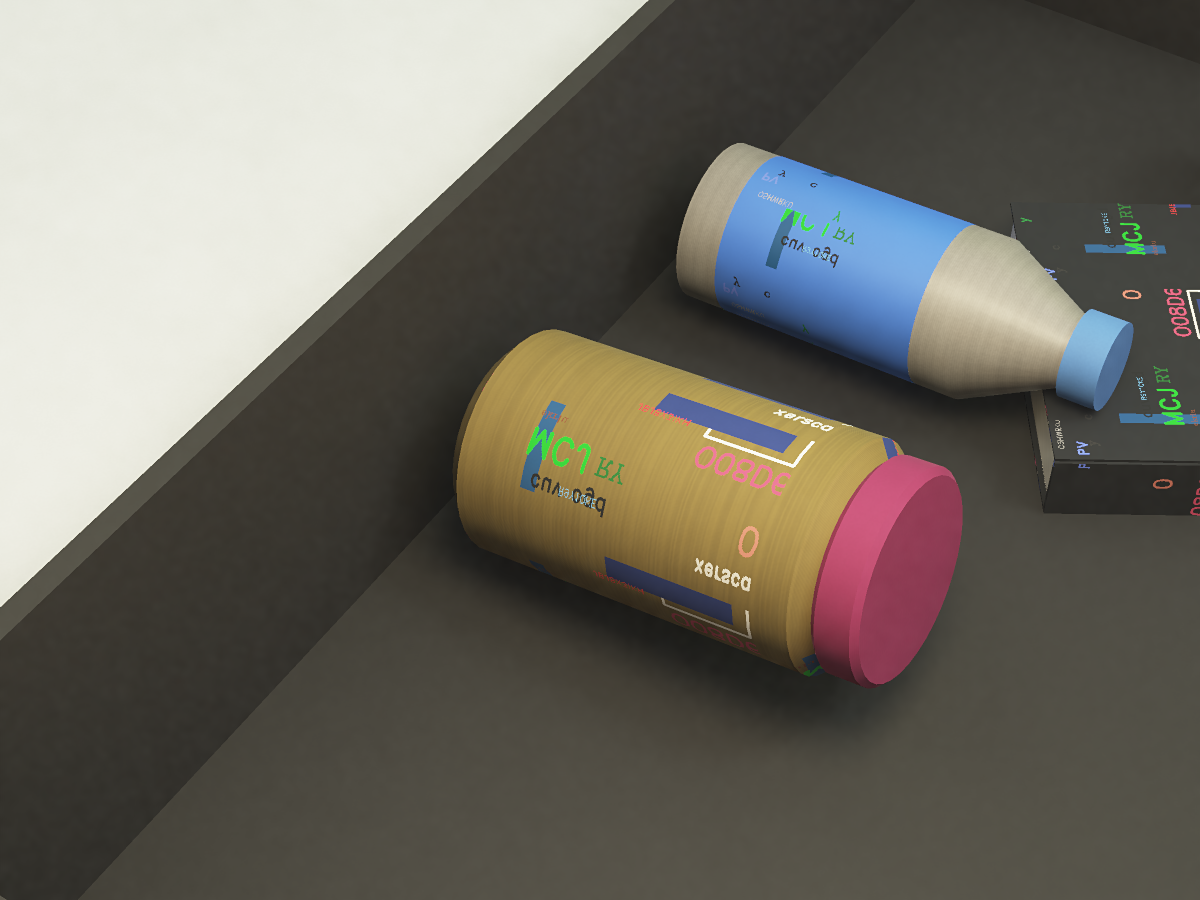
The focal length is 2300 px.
The jar @ column 709, row 506 — depth in cm? 63.8
How much extra distance from the camera does the spot at column 958, row 559 have compared with the spot at column 5, row 710 in cm? 16.1
What depth would a depth sensor at the camera report for the spot at column 54, row 409 in cm? 77.7
Work out how far the jar @ column 709, row 506 is from the bottle @ column 890, row 283. In cm, please. 13.6
Which object has the greater depth, the spot at column 37, row 356 or the spot at column 657, row 395? spot at column 37, row 356
How far does the spot at column 5, row 710 sit from the spot at column 513, row 467 in cm? 16.8
How far does the camera sit from the spot at column 954, row 517 in cm? 66.0
Estimate the camera's range to the bottle @ column 890, row 283. In cm, please. 73.7
